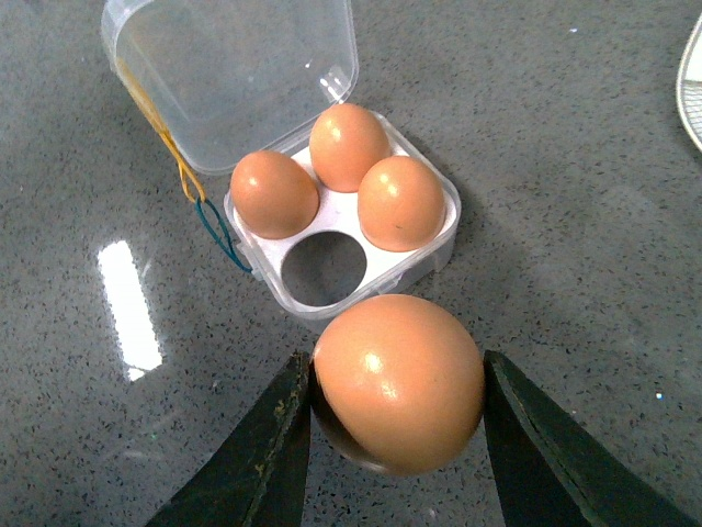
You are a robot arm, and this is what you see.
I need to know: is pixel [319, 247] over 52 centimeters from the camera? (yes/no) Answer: No.
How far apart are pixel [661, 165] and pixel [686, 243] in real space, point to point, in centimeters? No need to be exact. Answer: I'd say 5 centimeters.
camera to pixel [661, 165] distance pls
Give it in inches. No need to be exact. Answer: Its depth is about 9 inches.
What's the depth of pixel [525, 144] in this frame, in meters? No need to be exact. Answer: Around 0.26 meters.
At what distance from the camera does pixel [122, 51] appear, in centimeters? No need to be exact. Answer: I'd say 16 centimeters.
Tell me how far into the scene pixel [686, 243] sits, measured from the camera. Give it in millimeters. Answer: Roughly 213 millimeters from the viewpoint.
